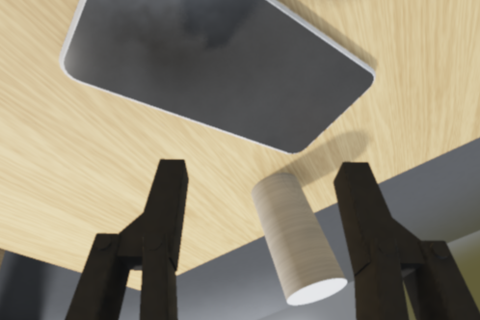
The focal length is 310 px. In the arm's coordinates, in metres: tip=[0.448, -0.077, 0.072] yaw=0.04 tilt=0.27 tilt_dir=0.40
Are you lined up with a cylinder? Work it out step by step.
Cylinder: at (296, 240)
Going straight down, the gripper lands at: (226, 80)
Error right in the image ≈ 0.036 m
Error up in the image ≈ -0.103 m
Image right, in the arm's axes = (cos(yaw), sin(yaw)) = (cos(0.04), sin(0.04)) = (0.999, 0.040)
Image up, in the arm's axes = (-sin(yaw), cos(yaw)) = (-0.040, 0.999)
Move = error right · image right + error up · image up = 0.036 · (0.999, 0.040) + (-0.103) · (-0.040, 0.999) = (0.040, -0.101) m
Target = tip + move = (0.448, -0.077) + (0.040, -0.101) = (0.488, -0.178) m
Length of the move = √(0.040² + (-0.101)²) = 0.109 m
Lined up (within 0.02 m)? 0.109 ≥ 0.02, so no
